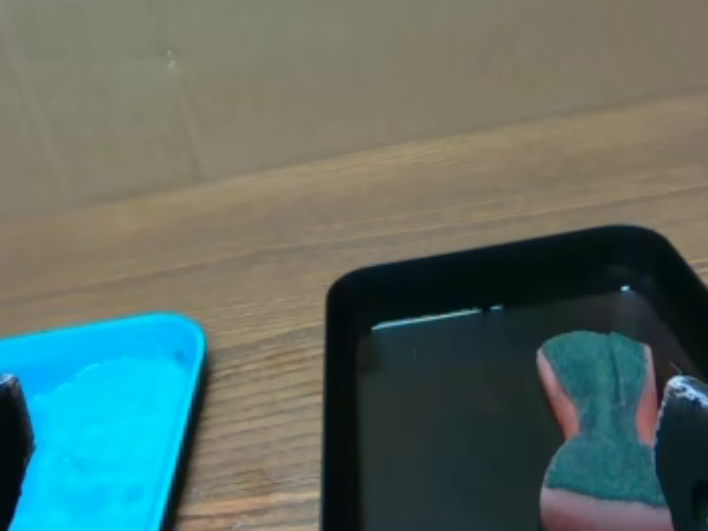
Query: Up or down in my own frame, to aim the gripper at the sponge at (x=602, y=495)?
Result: down
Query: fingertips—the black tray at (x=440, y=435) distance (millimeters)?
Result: 235
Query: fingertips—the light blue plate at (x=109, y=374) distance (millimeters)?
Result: 349
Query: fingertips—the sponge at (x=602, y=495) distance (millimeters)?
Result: 194
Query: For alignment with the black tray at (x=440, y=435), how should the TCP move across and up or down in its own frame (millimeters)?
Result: 47 to the right and 169 down
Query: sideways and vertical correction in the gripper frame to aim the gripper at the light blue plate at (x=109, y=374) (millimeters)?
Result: 142 to the left and 209 down
